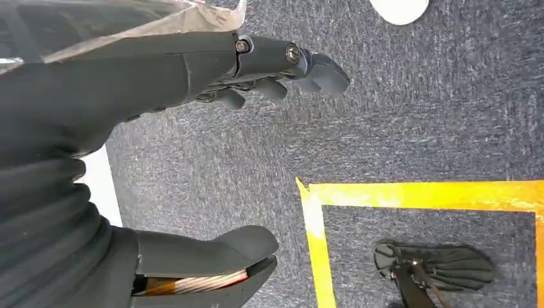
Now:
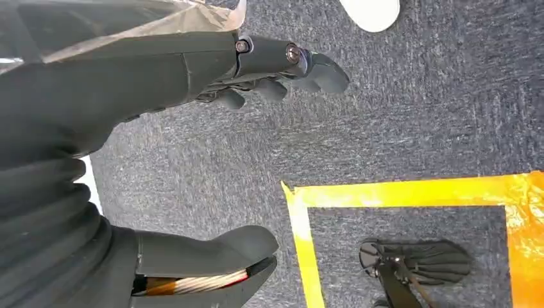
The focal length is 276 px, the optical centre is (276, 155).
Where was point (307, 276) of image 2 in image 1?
[319, 274]
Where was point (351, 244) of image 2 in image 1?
[366, 244]
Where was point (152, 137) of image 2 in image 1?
[167, 129]
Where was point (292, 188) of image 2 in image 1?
[306, 185]
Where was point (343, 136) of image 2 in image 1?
[362, 134]
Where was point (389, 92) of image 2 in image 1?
[412, 88]
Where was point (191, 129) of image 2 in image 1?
[206, 122]
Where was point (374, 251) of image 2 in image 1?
[391, 252]
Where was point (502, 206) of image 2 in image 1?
[532, 213]
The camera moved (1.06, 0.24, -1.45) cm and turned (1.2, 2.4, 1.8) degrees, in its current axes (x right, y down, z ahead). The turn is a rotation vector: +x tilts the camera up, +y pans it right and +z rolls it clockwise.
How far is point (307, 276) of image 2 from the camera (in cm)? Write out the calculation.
Match in image 1: (319, 274)
Lens distortion: small
Without the rotation = (319, 274) rotated by (-1.2, -2.4, -1.8) degrees = (311, 279)
Disparity in x = 311 - 307 = 4 px, too small to triangulate
Depth by eye ≈ 82.6 cm
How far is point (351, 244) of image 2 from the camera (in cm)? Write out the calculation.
Match in image 1: (366, 244)
Lens distortion: small
Without the rotation = (366, 244) rotated by (-1.2, -2.4, -1.8) degrees = (357, 247)
Disparity in x = 357 - 351 = 6 px, too small to triangulate
Depth by eye ≈ 72.5 cm
